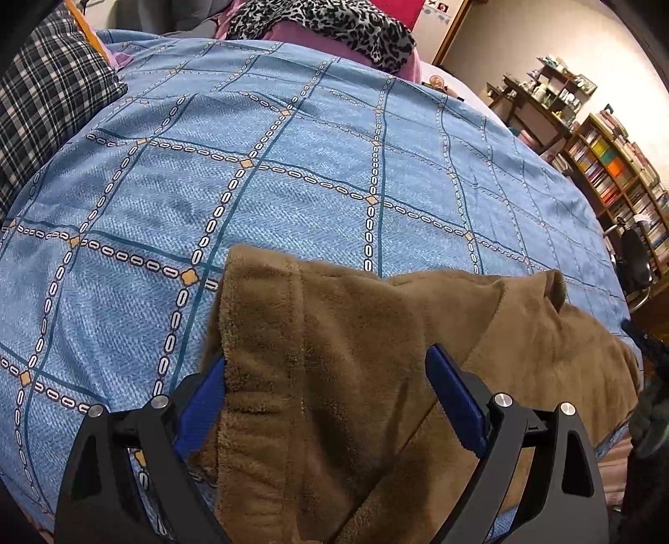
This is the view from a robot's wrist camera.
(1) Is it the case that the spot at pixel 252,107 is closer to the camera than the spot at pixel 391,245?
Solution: No.
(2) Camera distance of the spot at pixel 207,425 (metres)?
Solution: 0.075
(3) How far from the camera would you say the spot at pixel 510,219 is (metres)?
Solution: 0.339
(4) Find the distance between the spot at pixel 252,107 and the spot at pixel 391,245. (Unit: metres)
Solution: 0.243
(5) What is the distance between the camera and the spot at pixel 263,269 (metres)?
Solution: 0.119
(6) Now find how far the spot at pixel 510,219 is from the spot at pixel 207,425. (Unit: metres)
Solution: 0.454
